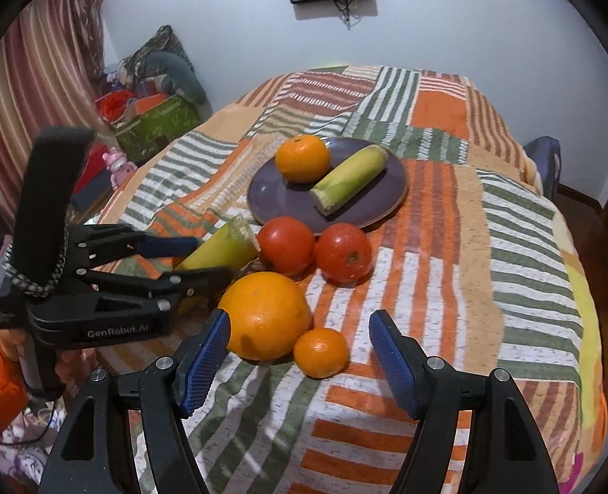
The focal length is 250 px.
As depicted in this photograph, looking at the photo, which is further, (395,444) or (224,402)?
(224,402)

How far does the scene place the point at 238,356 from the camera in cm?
15.0

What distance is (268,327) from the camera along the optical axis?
0.139 meters

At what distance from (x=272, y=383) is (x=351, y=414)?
2.13 inches

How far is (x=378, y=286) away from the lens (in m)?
0.184

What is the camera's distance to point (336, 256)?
0.176 m

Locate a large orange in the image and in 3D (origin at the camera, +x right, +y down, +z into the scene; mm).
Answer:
[266, 316], at (-22, 42, 141)

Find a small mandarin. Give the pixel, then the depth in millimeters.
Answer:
(321, 352), 132 millimeters

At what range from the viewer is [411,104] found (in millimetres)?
401

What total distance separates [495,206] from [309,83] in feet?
1.485

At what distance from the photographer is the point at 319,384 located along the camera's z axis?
13.5 cm

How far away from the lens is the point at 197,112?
55.37 inches

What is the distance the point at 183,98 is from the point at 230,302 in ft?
5.431

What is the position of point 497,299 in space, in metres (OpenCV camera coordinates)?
(0.164, 0.043, 0.156)

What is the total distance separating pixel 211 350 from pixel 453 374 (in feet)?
0.294

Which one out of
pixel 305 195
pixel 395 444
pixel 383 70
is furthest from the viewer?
pixel 383 70

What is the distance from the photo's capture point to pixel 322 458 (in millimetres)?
96

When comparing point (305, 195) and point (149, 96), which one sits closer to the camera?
point (305, 195)

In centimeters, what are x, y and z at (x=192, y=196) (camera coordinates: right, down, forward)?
(-16.8, -7.7, 33.9)
